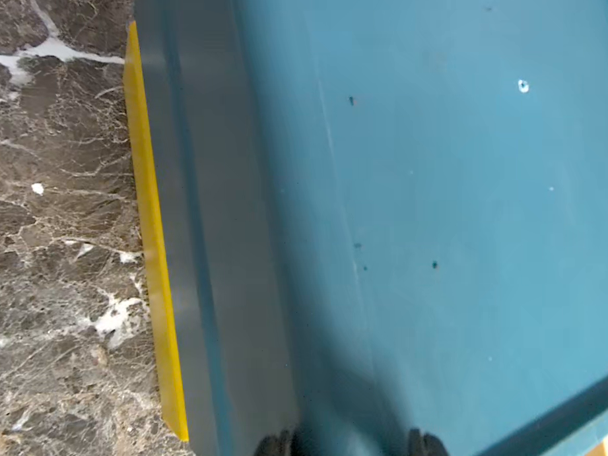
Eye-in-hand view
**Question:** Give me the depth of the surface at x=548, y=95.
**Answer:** Roughly 14.3 cm

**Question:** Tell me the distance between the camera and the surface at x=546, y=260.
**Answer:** Roughly 12.6 cm

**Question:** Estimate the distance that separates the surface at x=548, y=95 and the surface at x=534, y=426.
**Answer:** Roughly 10.1 cm

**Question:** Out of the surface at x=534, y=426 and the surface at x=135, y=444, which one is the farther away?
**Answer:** The surface at x=135, y=444

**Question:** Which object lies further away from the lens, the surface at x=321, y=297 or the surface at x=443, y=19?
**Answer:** The surface at x=443, y=19

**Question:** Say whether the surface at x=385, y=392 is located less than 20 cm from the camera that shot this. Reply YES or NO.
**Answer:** YES

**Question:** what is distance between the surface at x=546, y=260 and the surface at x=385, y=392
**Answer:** Roughly 7.0 cm

